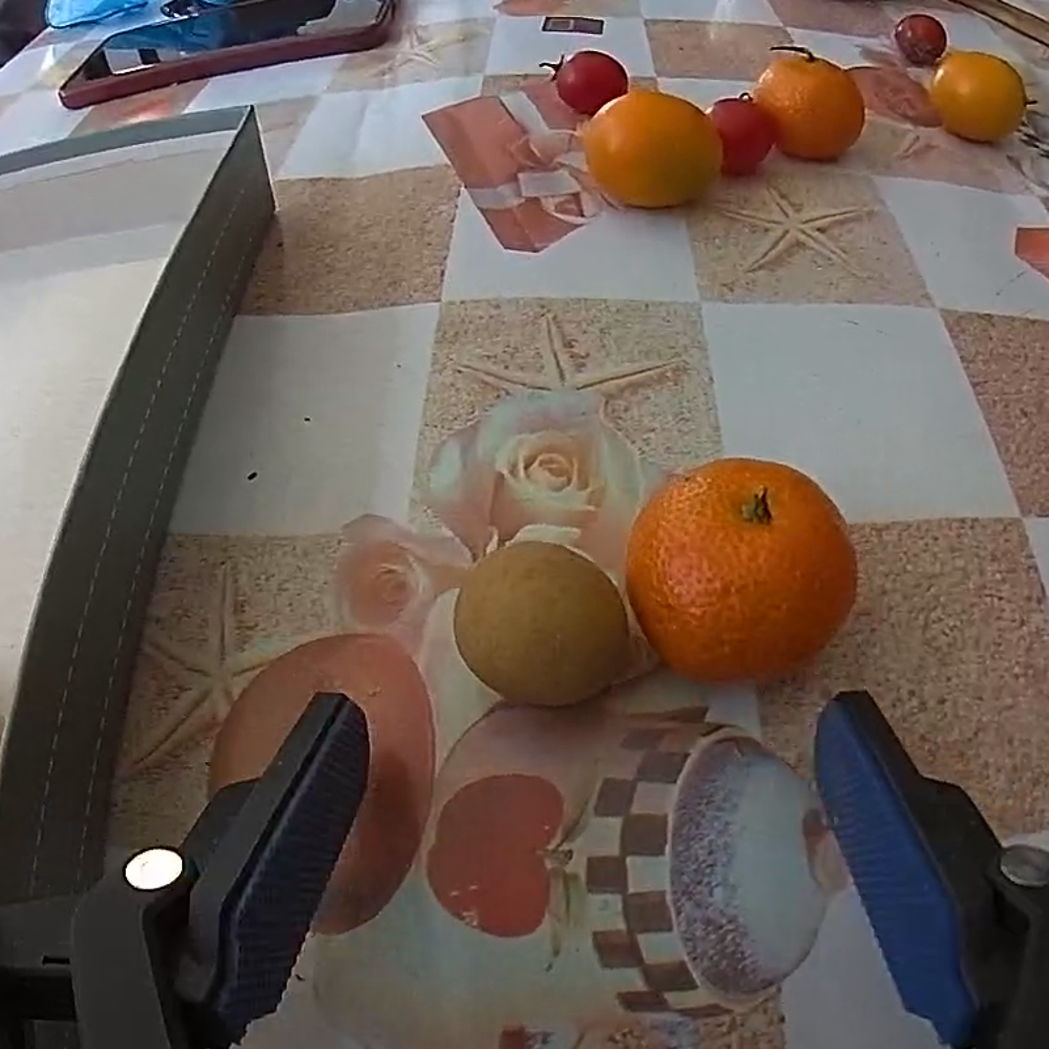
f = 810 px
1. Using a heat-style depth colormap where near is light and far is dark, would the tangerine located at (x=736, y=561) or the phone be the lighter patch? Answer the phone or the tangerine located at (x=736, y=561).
the tangerine
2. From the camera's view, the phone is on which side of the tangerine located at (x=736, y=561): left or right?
left
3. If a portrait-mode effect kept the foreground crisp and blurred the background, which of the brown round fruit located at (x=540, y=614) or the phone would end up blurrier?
the phone
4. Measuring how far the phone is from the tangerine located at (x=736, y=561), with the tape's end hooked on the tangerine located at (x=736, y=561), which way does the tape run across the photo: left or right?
left
